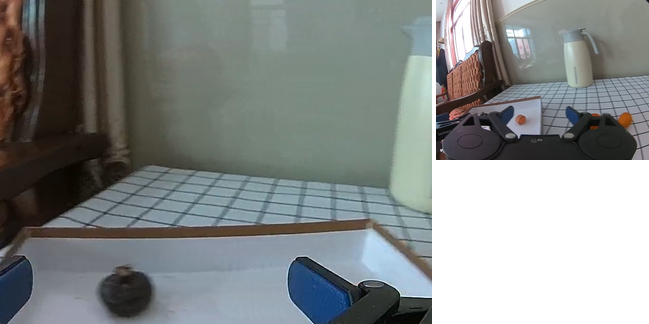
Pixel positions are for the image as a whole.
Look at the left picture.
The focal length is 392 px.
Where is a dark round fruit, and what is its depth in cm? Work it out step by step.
Pixel: (124, 292)
Endpoints: (110, 274), (144, 311)
Size in the image = √((144 - 110)² + (311 - 274)²) = 50 px
True size ≈ 3.9 cm
Distance = focal length · true size / size in the image = 392 · 3.9 / 50 = 30.6 cm
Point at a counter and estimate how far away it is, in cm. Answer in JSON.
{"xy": [214, 194], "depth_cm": 56.7}
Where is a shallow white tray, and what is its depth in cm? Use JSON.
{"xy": [392, 249], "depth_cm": 29.9}
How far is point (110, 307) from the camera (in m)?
0.283
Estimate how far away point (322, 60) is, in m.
0.596
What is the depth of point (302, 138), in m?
0.637
